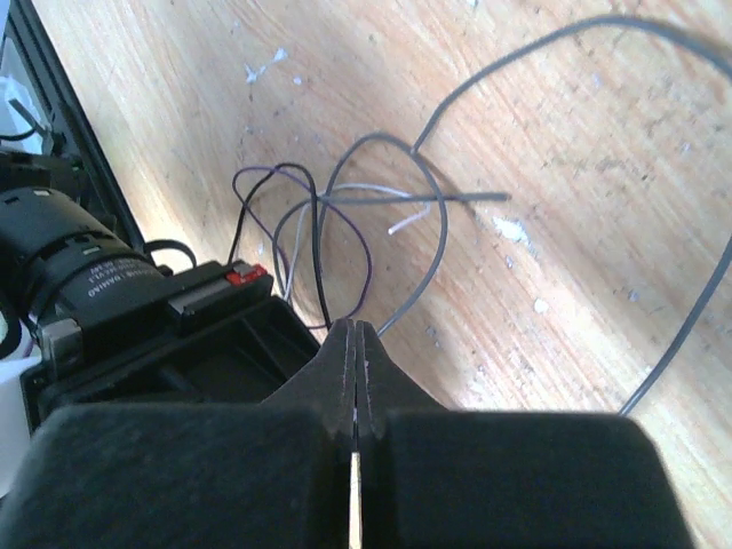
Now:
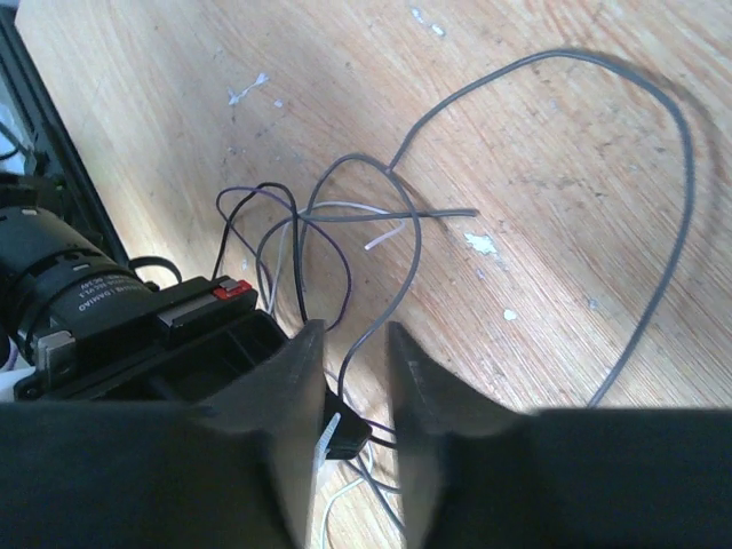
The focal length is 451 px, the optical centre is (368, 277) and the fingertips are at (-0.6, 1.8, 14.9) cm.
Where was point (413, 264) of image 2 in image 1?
[438, 251]
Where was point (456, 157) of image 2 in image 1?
[487, 136]
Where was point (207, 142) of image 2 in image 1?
[224, 121]
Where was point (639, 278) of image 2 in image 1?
[688, 269]
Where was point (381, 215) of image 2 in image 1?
[404, 198]
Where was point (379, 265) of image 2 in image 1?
[400, 251]
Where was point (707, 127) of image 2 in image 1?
out of view
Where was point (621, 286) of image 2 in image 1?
[666, 278]
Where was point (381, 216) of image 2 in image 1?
[404, 199]
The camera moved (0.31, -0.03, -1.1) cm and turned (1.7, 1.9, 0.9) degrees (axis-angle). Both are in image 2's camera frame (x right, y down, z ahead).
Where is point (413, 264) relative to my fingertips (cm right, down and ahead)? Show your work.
In image 1: (438, 251)
Lens distortion: small
Corrected for the turn = (438, 251) rotated by (-1.7, -1.9, -0.9) degrees = (422, 264)
Parallax in x = 422 - 413 = 9 px, too small to triangulate
Depth by eye ≈ 20.7 cm
Right of the camera = (x - centre x) * depth / focal length = (413 - 368) * 20.7 / 451 = 2.1 cm
Down from the camera = (y - centre y) * depth / focal length = (264 - 277) * 20.7 / 451 = -0.6 cm
From the fingertips = (right, down, depth) - fingertips = (2.1, -0.6, 20.7) - (-0.6, 1.8, 14.9) = (2.7, -2.4, 5.8) cm
Would the fingertips close on that exact spot? no
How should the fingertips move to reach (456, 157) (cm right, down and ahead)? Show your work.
In image 1: (487, 136)
Lens distortion: small
Corrected for the turn = (487, 136) rotated by (-1.7, -1.9, -0.9) degrees = (468, 150)
Parallax in x = 468 - 456 = 12 px
Pixels from centre = 468 - 368 = 100 px
Depth = (focal length * move right - pixels from centre * move ahead) / parallax = (451 * 0.31 - 100 * (-1.1)) / 12 = (139.81 - (-110)) / 12 = 249.81 / 12 = 20.8 cm
Right of the camera = (x - centre x) * depth / focal length = (456 - 368) * 20.8 / 451 = 4.1 cm
Down from the camera = (y - centre y) * depth / focal length = (157 - 277) * 20.8 / 451 = -5.5 cm
From the fingertips = (right, down, depth) - fingertips = (4.1, -5.5, 20.8) - (-0.6, 1.8, 14.9) = (4.7, -7.3, 5.9) cm
Would the fingertips close on that exact spot? no
